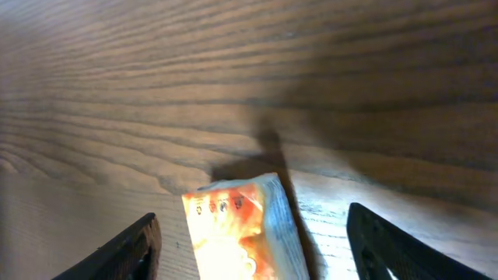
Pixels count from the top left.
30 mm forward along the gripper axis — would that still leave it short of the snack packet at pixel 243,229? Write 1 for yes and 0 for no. 0
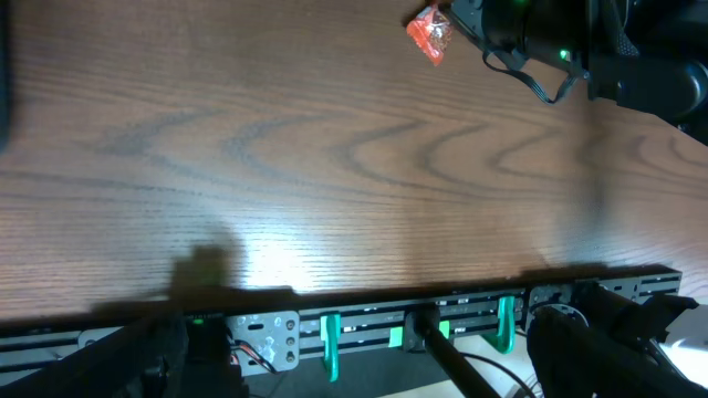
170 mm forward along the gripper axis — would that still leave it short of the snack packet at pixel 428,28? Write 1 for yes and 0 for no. 1
